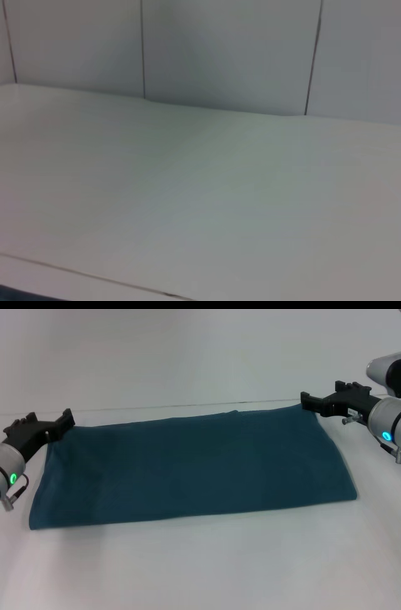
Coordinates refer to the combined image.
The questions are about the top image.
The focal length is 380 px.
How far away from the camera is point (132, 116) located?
821mm

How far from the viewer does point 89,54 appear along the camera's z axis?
92.2cm

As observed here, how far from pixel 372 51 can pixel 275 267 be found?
56.6 centimetres

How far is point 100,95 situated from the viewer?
961 mm

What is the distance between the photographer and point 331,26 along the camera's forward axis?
30.22 inches

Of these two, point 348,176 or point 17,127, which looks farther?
point 17,127

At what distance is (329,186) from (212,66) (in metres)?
0.42

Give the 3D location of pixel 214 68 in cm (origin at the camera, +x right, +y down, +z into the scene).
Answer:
(2.3, -19.0, 85.7)

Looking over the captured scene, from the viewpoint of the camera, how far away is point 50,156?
0.62 metres

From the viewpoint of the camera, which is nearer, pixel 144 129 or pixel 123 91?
pixel 144 129

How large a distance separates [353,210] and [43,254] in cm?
36.9

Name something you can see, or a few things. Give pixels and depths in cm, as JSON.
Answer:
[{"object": "pale panelled wall", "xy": [226, 51], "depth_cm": 83.6}]

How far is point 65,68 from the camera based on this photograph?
953 millimetres

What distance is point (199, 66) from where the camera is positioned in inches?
34.04

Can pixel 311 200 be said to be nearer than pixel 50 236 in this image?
No

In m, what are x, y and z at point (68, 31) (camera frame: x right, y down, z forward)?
(-0.324, -0.286, 0.911)

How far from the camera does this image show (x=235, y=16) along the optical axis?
801 millimetres

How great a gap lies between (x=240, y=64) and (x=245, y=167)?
32.2 cm
